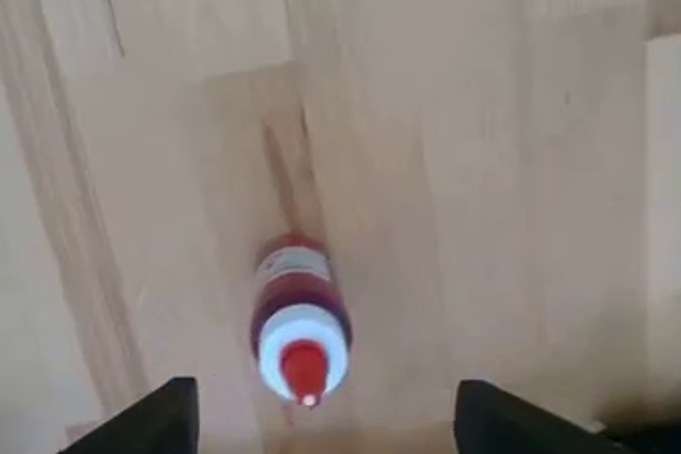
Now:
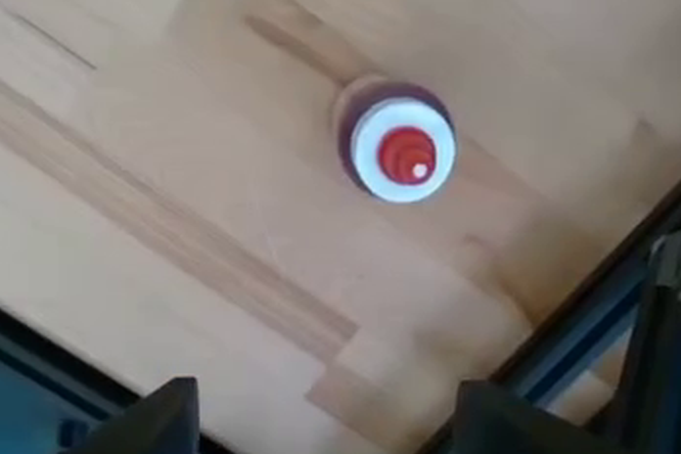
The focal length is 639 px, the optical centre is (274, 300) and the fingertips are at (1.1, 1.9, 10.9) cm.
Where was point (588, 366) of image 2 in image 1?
out of view
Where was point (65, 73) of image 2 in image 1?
[96, 37]
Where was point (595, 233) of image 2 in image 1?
out of view
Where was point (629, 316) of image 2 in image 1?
out of view
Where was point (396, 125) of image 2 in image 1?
[314, 340]
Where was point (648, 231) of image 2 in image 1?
out of view
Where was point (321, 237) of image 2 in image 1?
[184, 326]
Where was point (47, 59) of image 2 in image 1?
[92, 14]
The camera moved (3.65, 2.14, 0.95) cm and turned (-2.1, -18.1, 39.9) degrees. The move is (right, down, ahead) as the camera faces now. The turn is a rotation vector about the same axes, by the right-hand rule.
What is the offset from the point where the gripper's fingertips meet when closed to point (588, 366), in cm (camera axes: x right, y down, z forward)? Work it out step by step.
Match in image 1: out of view, so can't triangulate
Estimated depth ≈ 27.7 cm
Right of the camera = (x - centre x) * depth / focal length = (588 - 274) * 27.7 / 639 = 13.6 cm
Down from the camera = (y - centre y) * depth / focal length = (366 - 300) * 27.7 / 639 = 2.9 cm
Offset = (right, down, depth) - fingertips = (13.6, 2.9, 27.7) - (1.1, 1.9, 10.9) = (12.5, 1.0, 16.8) cm
Between the fingers? no
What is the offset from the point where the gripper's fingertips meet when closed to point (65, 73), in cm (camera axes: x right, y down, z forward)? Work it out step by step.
Match in image 1: (96, 37)
Lens distortion: small
Without the rotation = (96, 37) rotated by (2.1, 18.1, -39.9) degrees = (161, 132)
Shift in x = 161 - 65 = 96 px
Pixels from centre = 161 - 274 = -113 px
Depth = (focal length * move right - pixels from centre * move ahead) / shift = (639 * 3.65 - (-113) * 0.95) / 96 = (2332.35 - (-107.35)) / 96 = 2439.7 / 96 = 25.4 cm
Right of the camera = (x - centre x) * depth / focal length = (65 - 274) * 25.4 / 639 = -8.3 cm
Down from the camera = (y - centre y) * depth / focal length = (73 - 300) * 25.4 / 639 = -9.0 cm
Offset = (right, down, depth) - fingertips = (-8.3, -9.0, 25.4) - (1.1, 1.9, 10.9) = (-9.4, -10.9, 14.5) cm
Between the fingers? no
